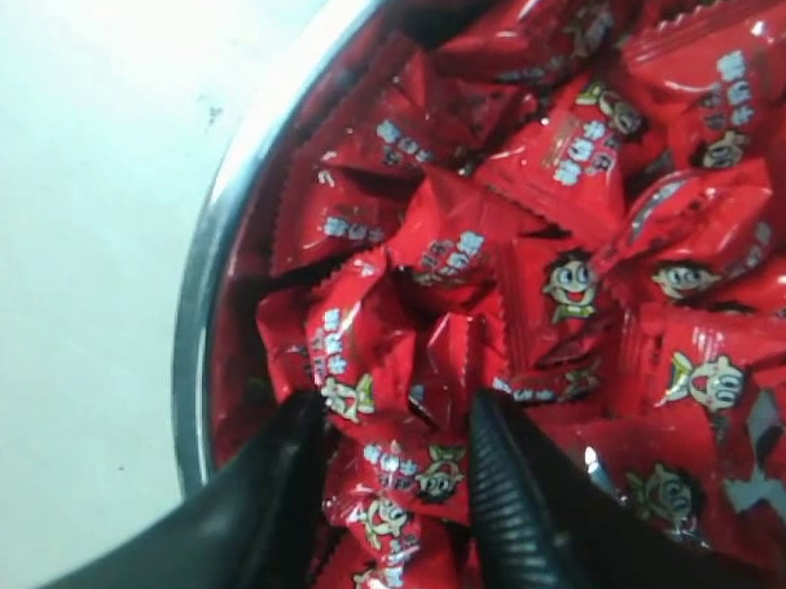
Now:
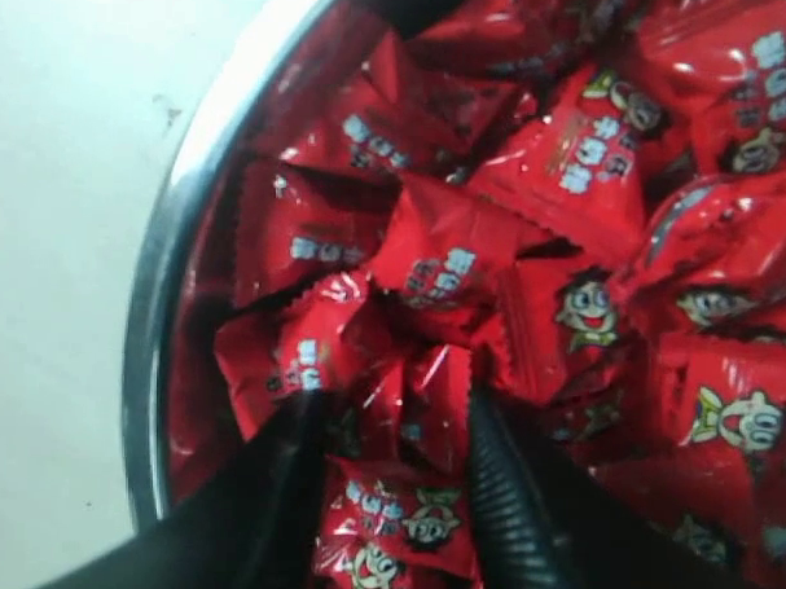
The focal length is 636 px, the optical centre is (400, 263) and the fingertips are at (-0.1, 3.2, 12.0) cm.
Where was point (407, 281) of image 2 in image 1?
[422, 259]
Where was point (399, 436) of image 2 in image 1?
[408, 397]
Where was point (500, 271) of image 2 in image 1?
[499, 248]
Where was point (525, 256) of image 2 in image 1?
[520, 237]
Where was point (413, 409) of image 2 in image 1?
[422, 373]
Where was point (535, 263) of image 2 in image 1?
[527, 242]
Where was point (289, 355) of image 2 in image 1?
[316, 323]
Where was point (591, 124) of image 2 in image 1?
[581, 127]
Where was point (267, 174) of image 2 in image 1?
[308, 166]
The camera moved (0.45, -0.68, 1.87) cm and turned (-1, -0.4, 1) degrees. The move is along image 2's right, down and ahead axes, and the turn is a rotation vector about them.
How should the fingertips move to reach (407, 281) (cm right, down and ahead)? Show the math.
In image 1: (422, 259)
Lens distortion: small
Without the rotation = (422, 259) rotated by (1, 0.4, -1) degrees = (426, 247)
Disparity in y = 247 - 281 = -34 px
Pixels from centre = 247 - 263 = -16 px
Depth = (focal length × move down - pixels from centre × move ahead) / disparity = (636 × (-0.68) - (-16) × 1.87) / (-34) = (-432.48 - (-29.92)) / (-34) = -402.56 / (-34) = 11.8 cm
Right of the camera = (x - centre x) × depth / focal length = (407 - 400) × 11.8 / 636 = 0.1 cm
Down from the camera = (y - centre y) × depth / focal length = (281 - 263) × 11.8 / 636 = 0.3 cm
From the fingertips = (right, down, depth) - fingertips = (0.1, 0.3, 11.8) - (-0.1, 3.2, 12.0) = (0.2, -2.9, -0.2) cm
Is that point where the fingertips would close? no
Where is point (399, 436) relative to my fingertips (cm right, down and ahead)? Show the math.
In image 1: (408, 397)
Lens distortion: small
Without the rotation = (408, 397) rotated by (1, 0.4, -1) degrees = (415, 385)
Disparity in y = 385 - 436 = -51 px
Pixels from centre = 385 - 263 = 122 px
Depth = (focal length × move down - pixels from centre × move ahead) / disparity = (636 × (-0.68) - 122 × 1.87) / (-51) = (-432.48 - 228.14) / (-51) = -660.62 / (-51) = 13.0 cm
Right of the camera = (x - centre x) × depth / focal length = (399 - 400) × 13.0 / 636 = 0.0 cm
Down from the camera = (y - centre y) × depth / focal length = (436 - 263) × 13.0 / 636 = 3.5 cm
From the fingertips = (right, down, depth) - fingertips = (0.0, 3.5, 13.0) - (-0.1, 3.2, 12.0) = (0.1, 0.3, 1.0) cm
Is that point where the fingertips would close? maybe
